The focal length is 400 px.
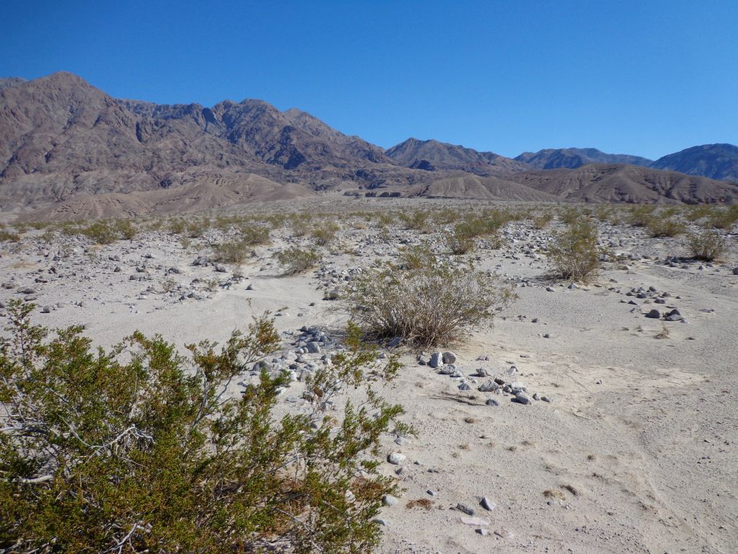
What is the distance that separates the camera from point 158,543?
152 centimetres

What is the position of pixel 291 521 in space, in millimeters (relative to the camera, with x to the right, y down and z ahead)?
(-448, 1416, 2309)

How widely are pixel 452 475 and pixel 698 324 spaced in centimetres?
537

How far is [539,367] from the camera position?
488 cm

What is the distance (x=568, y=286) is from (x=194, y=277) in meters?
8.78

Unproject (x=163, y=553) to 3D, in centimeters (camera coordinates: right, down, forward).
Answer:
(-83, 112, 162)

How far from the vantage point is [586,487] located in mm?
2859

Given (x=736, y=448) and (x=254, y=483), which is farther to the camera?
(x=736, y=448)

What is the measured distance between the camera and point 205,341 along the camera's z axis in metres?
2.75

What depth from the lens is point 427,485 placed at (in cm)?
290

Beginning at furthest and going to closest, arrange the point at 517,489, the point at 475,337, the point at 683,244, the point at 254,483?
the point at 683,244 → the point at 475,337 → the point at 517,489 → the point at 254,483

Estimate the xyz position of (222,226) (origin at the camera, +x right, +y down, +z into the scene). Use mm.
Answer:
(-7674, -2621, 20875)

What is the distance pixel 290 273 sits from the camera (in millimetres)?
10453

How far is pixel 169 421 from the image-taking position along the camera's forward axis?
2.10m

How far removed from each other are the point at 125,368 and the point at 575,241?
399 inches

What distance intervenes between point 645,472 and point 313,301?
19.9 ft

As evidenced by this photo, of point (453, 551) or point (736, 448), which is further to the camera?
point (736, 448)

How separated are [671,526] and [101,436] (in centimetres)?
331

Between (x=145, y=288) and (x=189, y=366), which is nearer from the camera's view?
(x=189, y=366)

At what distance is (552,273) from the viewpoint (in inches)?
384

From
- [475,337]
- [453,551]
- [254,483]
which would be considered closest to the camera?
[254,483]

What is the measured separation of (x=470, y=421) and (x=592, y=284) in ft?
21.5

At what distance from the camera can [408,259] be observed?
6.52 metres
